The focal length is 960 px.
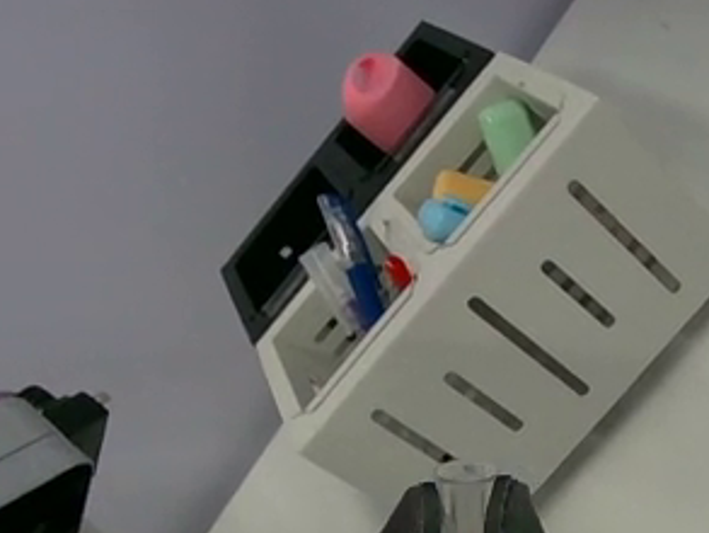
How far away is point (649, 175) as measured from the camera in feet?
1.28

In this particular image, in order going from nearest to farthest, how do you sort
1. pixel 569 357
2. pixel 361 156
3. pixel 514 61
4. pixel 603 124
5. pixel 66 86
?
pixel 603 124
pixel 569 357
pixel 514 61
pixel 361 156
pixel 66 86

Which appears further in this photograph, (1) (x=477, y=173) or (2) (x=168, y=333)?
(2) (x=168, y=333)

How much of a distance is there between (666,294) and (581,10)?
380mm

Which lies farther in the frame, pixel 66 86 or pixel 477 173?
pixel 66 86

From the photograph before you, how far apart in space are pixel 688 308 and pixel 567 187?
8.9 centimetres

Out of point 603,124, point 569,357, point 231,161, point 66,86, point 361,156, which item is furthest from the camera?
point 231,161

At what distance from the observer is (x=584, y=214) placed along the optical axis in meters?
0.39

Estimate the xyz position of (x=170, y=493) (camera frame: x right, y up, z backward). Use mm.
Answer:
(-135, -168, -723)

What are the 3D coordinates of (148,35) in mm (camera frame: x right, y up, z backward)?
(-129, 146, -664)

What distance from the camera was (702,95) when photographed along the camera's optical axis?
550 millimetres

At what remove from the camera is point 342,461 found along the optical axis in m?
0.40

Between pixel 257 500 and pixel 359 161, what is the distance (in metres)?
0.27

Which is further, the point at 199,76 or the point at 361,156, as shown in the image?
the point at 199,76

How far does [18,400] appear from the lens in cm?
21.1

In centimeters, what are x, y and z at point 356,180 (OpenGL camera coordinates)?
(0.3, 4.4, -51.3)

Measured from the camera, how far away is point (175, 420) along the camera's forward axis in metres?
0.71

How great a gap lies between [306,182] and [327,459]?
216 mm

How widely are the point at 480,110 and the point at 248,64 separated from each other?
270 mm

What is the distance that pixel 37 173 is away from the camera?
65.5 centimetres

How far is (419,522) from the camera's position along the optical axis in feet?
0.40

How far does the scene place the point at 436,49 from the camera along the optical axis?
1.759 feet

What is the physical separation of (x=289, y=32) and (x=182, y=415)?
28.1 centimetres
